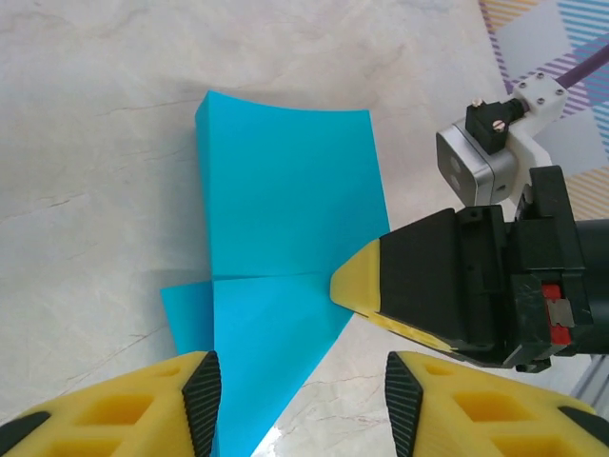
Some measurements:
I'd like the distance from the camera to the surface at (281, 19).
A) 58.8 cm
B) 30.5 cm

B)

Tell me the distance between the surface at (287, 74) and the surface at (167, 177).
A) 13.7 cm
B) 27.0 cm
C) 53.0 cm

A)

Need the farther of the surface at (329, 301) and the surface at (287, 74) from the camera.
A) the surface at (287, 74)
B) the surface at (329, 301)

A)

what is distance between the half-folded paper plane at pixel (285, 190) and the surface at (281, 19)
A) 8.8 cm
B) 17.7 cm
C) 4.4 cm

B)

